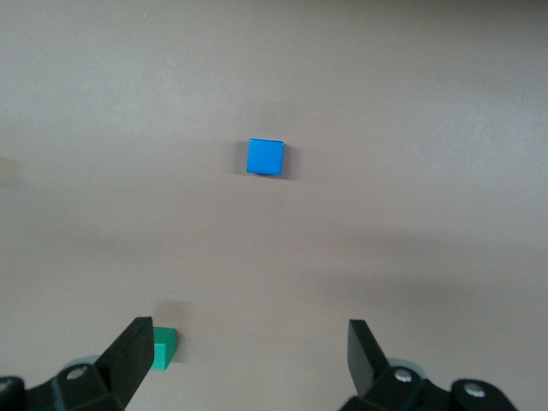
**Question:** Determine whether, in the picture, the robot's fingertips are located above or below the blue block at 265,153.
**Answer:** In the picture, the robot's fingertips are below the blue block at 265,153.

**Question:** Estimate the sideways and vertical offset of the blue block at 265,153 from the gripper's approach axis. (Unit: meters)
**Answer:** To center the blue block at 265,153 on the tool axis, the gripper moves 0.001 meters to the left and 0.099 meters up.

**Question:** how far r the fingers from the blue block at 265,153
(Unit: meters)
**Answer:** Right now, the blue block at 265,153 is 0.345 meters from the gripper tips.

